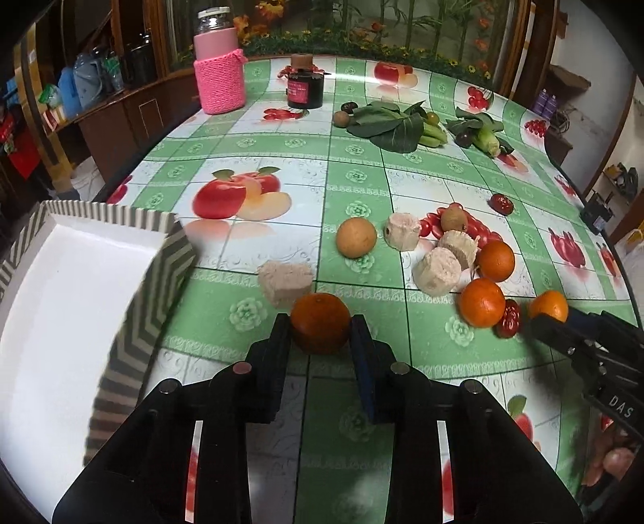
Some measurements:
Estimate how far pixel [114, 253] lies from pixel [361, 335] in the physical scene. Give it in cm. 19.2 cm.
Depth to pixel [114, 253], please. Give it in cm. 14.9 cm.
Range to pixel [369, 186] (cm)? 21.8 cm.
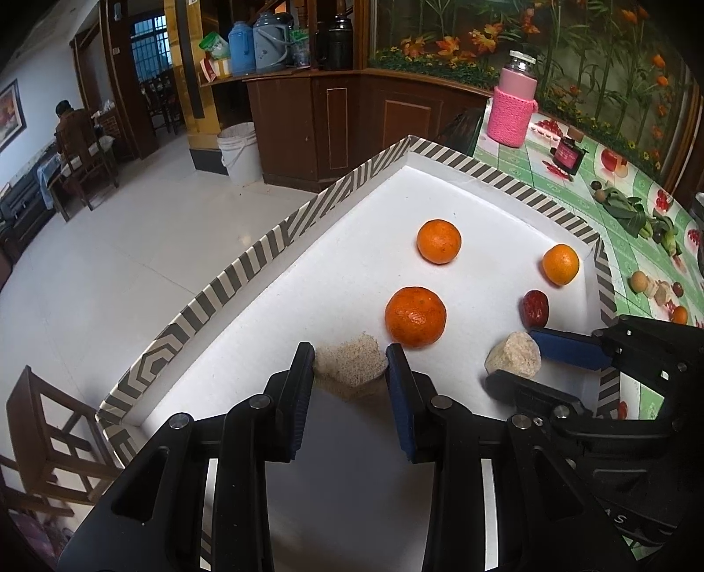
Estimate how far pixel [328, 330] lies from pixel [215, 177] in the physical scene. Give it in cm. 205.7 cm.
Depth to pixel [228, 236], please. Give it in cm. 133.7 cm.
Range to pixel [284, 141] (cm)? 134.1 cm.
